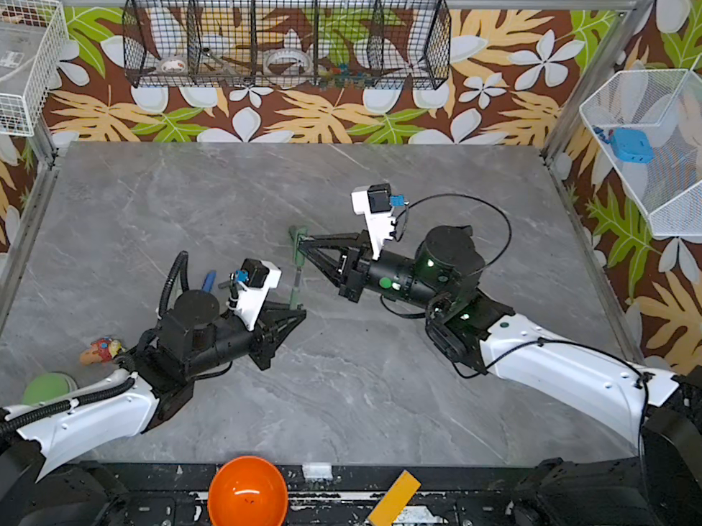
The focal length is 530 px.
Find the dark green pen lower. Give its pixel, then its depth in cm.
(290, 305), 77.4 cm
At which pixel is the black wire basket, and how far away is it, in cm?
(219, 30), 101.4 cm
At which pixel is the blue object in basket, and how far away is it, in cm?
(628, 144), 87.2 cm
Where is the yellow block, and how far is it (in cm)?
(391, 508), 76.8 cm
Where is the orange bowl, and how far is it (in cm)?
(247, 496), 77.0 cm
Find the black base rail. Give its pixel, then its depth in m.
(172, 509), 0.766 m
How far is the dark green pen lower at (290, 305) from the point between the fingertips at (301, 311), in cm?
3.2
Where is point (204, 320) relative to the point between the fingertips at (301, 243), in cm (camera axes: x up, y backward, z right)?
-8.5, 9.3, -12.1
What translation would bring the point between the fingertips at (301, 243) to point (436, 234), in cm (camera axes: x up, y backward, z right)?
1.9, 10.9, 15.4
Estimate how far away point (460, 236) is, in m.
0.617
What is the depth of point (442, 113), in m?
1.190
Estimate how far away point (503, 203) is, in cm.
114.8
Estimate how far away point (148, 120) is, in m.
1.207
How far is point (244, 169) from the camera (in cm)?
120.5
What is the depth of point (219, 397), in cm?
87.3
